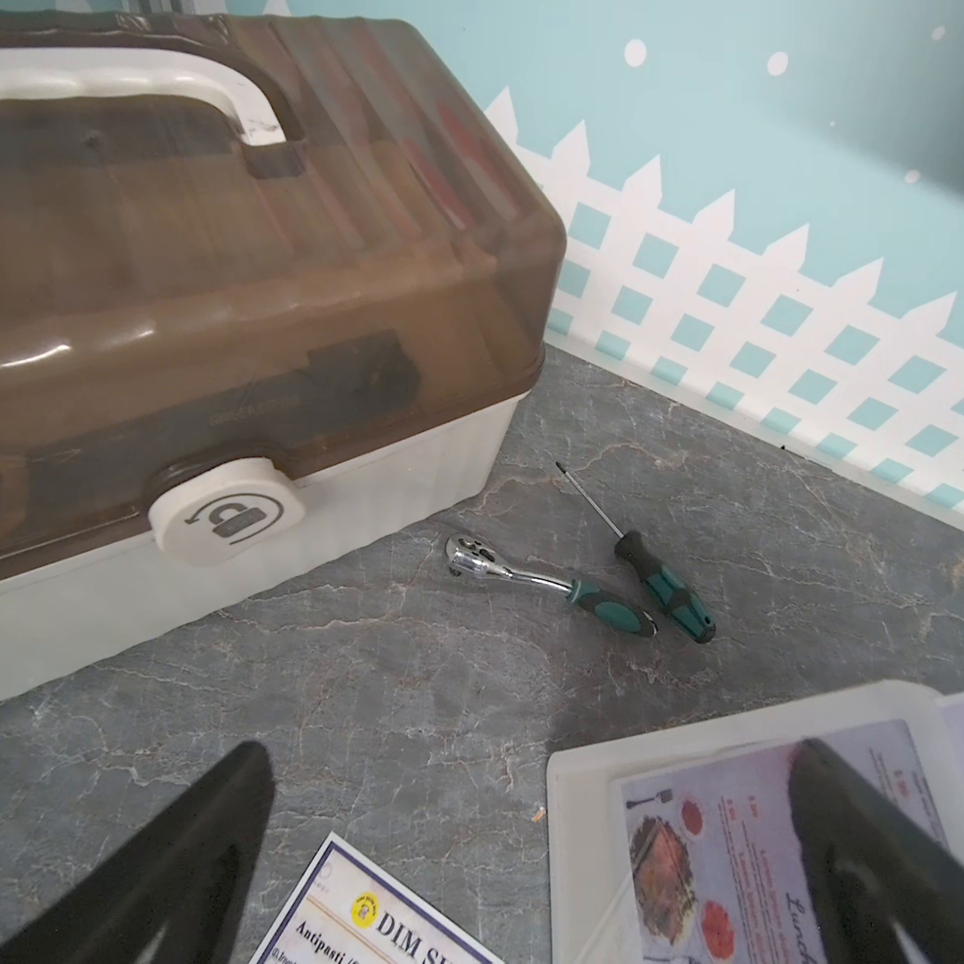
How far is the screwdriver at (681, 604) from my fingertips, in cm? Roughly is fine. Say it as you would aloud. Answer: thirty centimetres
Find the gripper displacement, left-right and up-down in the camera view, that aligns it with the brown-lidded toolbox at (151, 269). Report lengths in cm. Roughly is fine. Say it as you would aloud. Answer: left by eleven centimetres and up by six centimetres
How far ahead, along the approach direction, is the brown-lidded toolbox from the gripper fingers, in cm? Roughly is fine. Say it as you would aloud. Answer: eleven centimetres
